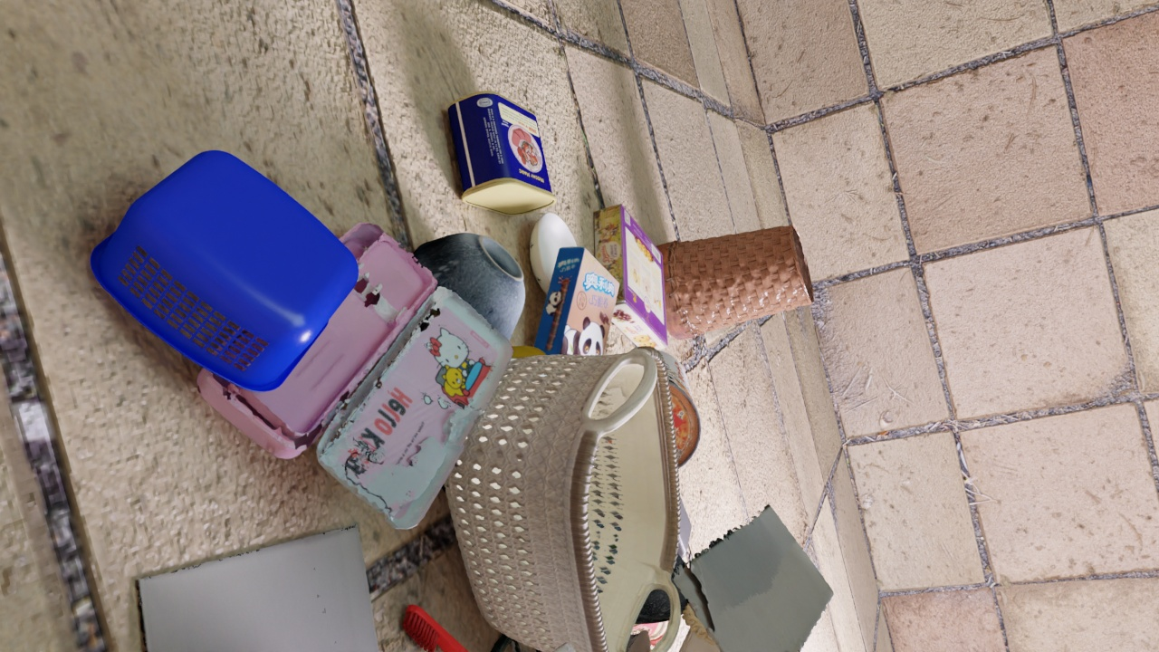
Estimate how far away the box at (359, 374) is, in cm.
53.8
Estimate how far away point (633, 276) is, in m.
1.06
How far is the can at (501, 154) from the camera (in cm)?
80.1
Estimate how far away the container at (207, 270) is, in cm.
44.1
